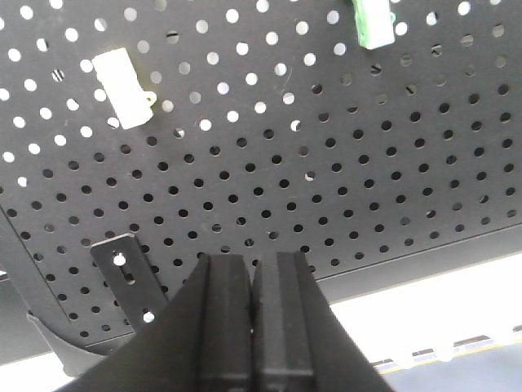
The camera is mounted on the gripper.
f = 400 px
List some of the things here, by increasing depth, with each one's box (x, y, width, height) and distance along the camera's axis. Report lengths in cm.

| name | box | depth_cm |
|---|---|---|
| black metal bracket | [60, 253, 332, 139] | 7.7 |
| green plastic clip | [352, 0, 43, 50] | 18.5 |
| white plastic clip | [92, 48, 65, 81] | 19.3 |
| black perforated metal panel | [0, 0, 522, 345] | 22.0 |
| black metal bracket | [91, 234, 76, 98] | 25.0 |

